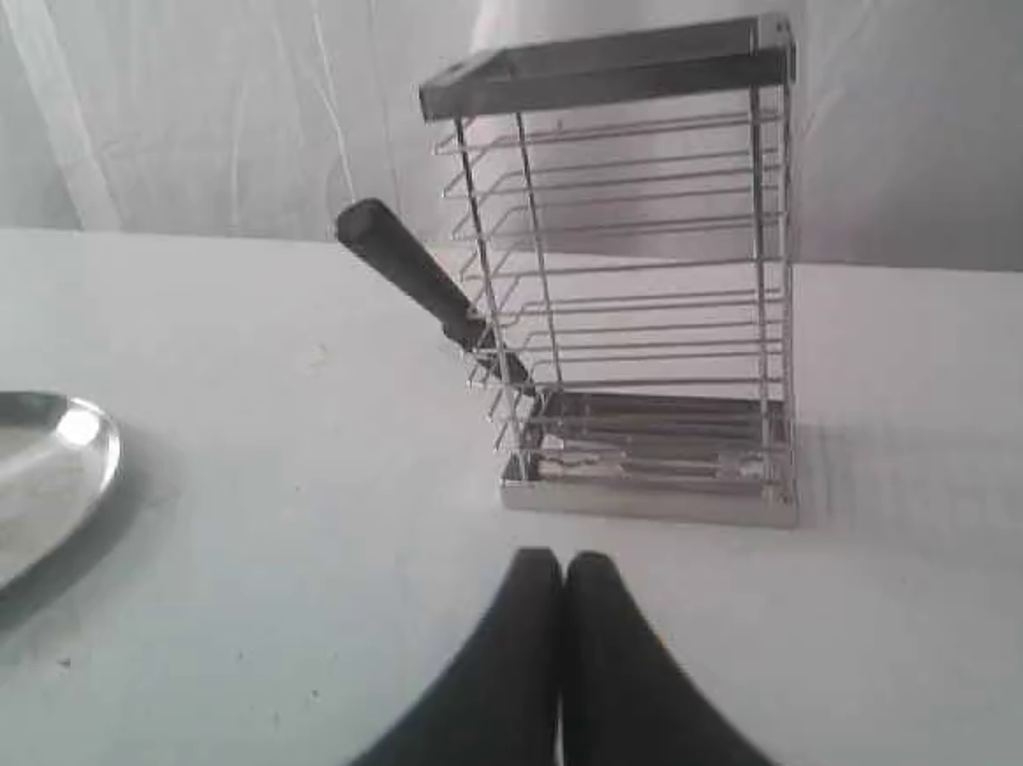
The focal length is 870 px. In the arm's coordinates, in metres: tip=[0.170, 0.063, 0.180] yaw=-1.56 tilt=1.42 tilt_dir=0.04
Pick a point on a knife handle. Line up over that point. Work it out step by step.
Knife handle: pixel (409, 268)
Spot straight below the gripper: below the image
Error right in the image ≈ -0.071 m
Error up in the image ≈ 0.264 m
Image right, in the arm's axes = (cos(yaw), sin(yaw)) = (cos(-1.56), sin(-1.56)) = (0.011, -1.000)
Image up, in the arm's axes = (-sin(yaw), cos(yaw)) = (1.000, 0.011)
Move = error right * image right + error up * image up = -0.071 * (0.011, -1.000) + 0.264 * (1.000, 0.011) = (0.263, 0.074) m
Target = tip + move = (0.170, 0.063) + (0.263, 0.074) = (0.433, 0.137) m
Length of the move = sqrt(0.263^2 + 0.074^2) = 0.273 m
Lined up before moving (within 0.02 m)? 0.273 >= 0.02, so no
